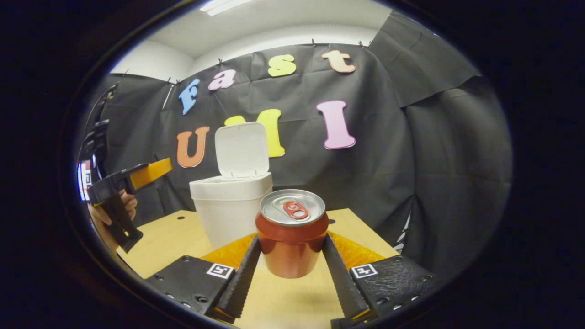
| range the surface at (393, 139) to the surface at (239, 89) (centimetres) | 100 |
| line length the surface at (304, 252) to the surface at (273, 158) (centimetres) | 68 |
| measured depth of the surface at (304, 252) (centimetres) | 10 |
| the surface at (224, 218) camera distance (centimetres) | 30 |
